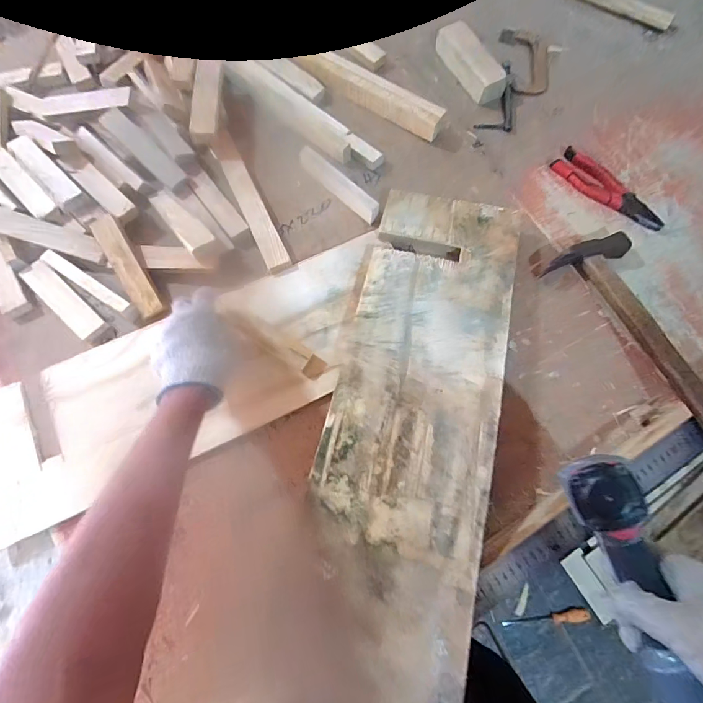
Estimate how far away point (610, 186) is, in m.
0.62
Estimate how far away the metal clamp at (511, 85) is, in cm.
71.7
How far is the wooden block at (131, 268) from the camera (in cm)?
55.4
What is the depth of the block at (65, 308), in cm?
55.8
